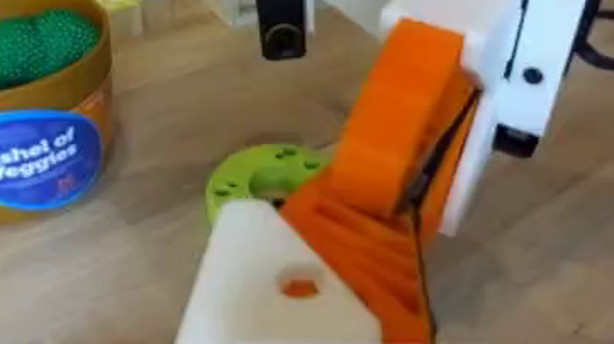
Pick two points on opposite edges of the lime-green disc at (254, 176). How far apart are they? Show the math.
Real span ~ 8.8 cm
Edges: (205, 193), (327, 152)
Span in the image = sqrt((327 - 205)**2 + (193 - 152)**2) = 129 px
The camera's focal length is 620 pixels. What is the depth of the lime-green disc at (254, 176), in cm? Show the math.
Distance = focal length * real span / span in the image = 620 * 8.8 / 129 = 42.3 cm
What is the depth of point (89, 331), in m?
0.321
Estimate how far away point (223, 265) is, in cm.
11.0
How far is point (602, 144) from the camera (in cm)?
51.6
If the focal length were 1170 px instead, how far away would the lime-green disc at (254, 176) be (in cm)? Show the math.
Distance = focal length * real span / span in the image = 1170 * 8.8 / 129 = 79.8 cm
